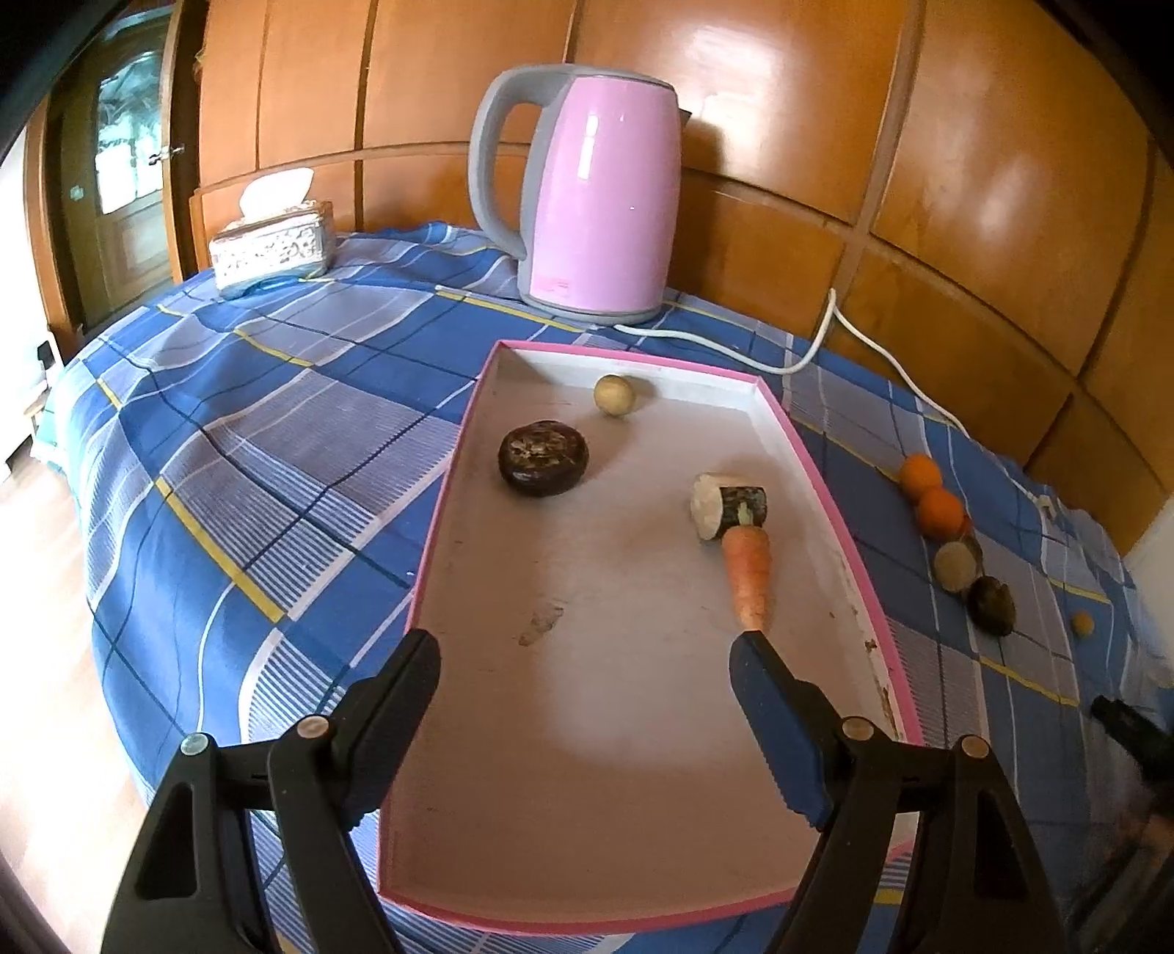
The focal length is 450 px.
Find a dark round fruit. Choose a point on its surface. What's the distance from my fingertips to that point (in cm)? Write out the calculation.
Where the fingertips would meet: at (582, 628), depth ~ 13.1 cm
Dark round fruit: at (544, 458), depth ~ 21.3 cm
Ahead = object depth - fingertip depth = 21.3 - 13.1 = 8.2 cm
Right of the fingertips ~ -1.8 cm
Down from the fingertips ~ -6.0 cm
Straight-line distance = sqrt(ahead**2 + right**2 + down**2) = sqrt(8.2**2 + (-1.8)**2 + (-6.0)**2) = 10.3 cm
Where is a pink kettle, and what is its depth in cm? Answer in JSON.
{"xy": [598, 195], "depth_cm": 30.5}
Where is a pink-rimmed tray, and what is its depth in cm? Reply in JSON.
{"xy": [454, 471], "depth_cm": 19.6}
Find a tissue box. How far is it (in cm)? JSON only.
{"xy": [271, 239], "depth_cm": 39.8}
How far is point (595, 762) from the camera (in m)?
0.140
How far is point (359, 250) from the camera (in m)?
0.534
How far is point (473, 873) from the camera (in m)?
0.106
